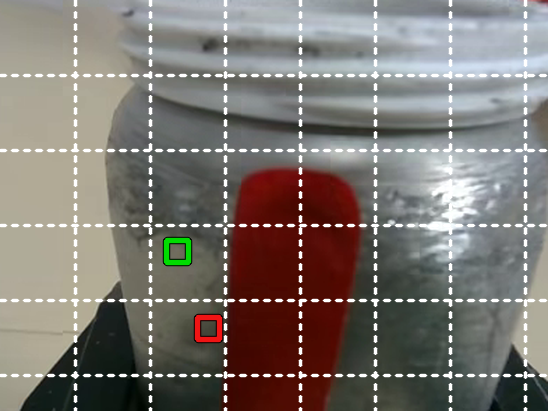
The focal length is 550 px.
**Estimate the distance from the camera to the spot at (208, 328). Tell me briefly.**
I'd estimate 55 mm.

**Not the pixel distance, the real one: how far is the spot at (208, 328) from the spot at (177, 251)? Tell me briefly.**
I get 8 mm.

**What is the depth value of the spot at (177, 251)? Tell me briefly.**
Its depth is about 55 mm.

